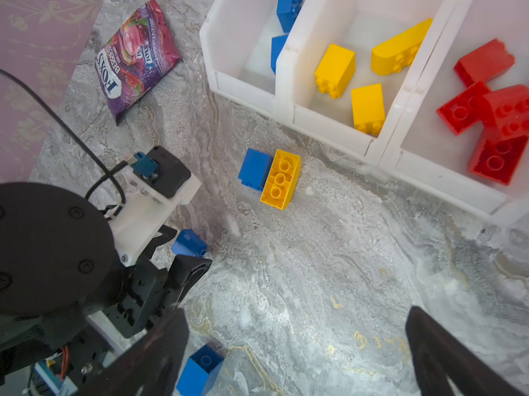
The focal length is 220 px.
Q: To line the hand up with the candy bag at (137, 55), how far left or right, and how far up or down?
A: Left: 25.0 centimeters, up: 11.4 centimeters.
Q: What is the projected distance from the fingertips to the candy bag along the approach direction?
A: Around 34.1 centimeters.
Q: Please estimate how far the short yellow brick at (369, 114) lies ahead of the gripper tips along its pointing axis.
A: Around 18.7 centimeters.
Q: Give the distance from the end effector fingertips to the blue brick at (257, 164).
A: Around 20.1 centimeters.
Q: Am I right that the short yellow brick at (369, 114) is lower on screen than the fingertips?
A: No.
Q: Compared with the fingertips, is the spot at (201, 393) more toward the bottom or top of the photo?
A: Bottom.
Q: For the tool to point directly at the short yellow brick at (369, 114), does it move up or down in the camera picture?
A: Up.
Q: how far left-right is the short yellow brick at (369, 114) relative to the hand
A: Right: 7.9 centimeters.
